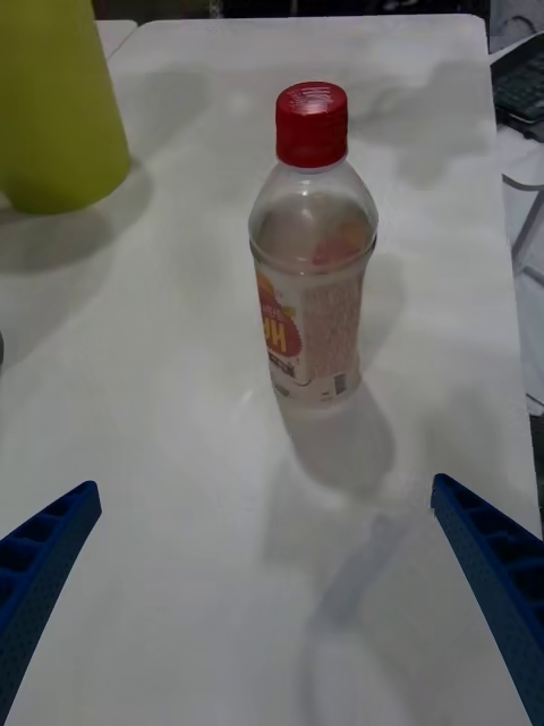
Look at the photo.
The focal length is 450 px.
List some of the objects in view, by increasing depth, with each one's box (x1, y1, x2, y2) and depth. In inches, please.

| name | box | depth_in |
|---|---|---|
| plastic bottle | [249, 82, 377, 407] | 8.1 |
| green container | [0, 0, 129, 213] | 17.8 |
| black keyboard | [492, 35, 544, 125] | 34.0 |

